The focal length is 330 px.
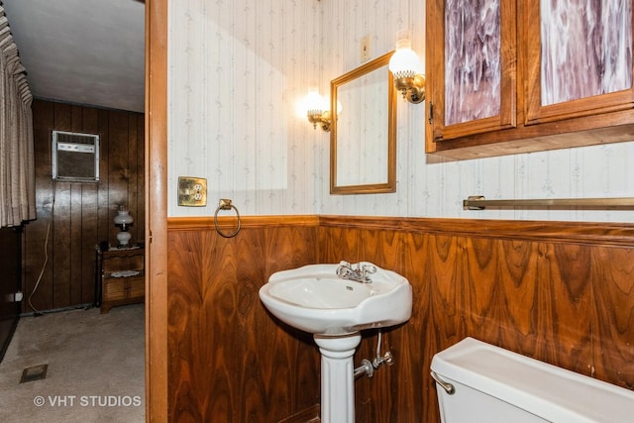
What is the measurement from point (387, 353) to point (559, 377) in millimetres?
693

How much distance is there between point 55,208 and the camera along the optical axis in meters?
3.58

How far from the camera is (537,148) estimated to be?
998 millimetres

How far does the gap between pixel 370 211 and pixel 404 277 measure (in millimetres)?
368

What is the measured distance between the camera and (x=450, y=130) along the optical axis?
1000 mm

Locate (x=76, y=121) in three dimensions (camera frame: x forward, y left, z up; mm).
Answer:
(3652, 2684, 1007)

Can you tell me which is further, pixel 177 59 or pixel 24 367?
pixel 24 367

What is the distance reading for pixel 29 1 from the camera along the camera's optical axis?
74.3 inches

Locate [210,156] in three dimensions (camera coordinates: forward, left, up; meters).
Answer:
(1.46, 0.48, 0.25)

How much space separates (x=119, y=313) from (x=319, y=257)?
2.82 m

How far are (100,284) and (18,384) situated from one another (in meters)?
1.68

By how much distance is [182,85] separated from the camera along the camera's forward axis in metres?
1.39

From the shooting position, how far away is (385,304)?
115 cm

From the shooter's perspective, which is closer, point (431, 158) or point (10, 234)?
point (431, 158)

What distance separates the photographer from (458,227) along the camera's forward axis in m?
1.23

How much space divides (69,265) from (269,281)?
3356 millimetres

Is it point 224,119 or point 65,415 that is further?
point 65,415

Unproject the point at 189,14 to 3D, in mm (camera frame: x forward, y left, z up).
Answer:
(1404, 547, 847)

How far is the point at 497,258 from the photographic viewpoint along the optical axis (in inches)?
44.2

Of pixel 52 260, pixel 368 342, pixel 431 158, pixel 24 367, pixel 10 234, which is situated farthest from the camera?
pixel 52 260

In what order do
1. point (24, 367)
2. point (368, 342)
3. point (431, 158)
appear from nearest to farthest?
point (431, 158) < point (368, 342) < point (24, 367)

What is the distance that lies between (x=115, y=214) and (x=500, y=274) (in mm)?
4125

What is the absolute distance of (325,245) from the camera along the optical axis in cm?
183
